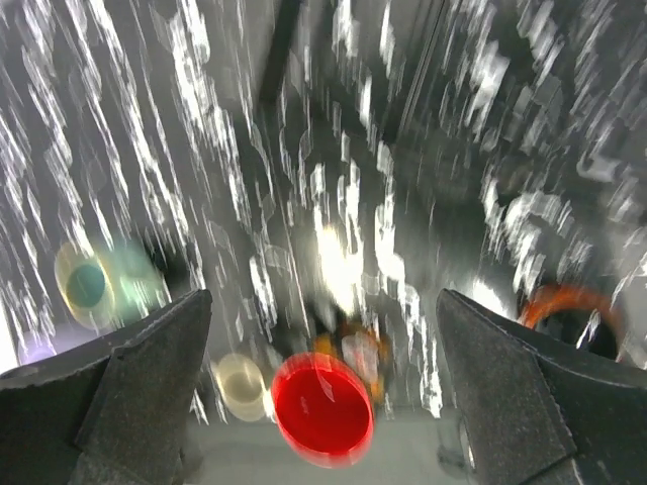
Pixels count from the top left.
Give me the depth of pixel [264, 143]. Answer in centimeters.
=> about 48 cm
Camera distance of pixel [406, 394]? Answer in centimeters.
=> about 46 cm
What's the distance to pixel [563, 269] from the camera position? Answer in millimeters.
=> about 384 mm
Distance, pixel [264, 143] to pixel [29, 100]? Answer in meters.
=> about 0.42 m
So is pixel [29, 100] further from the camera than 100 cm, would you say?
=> no
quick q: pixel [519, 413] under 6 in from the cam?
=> yes
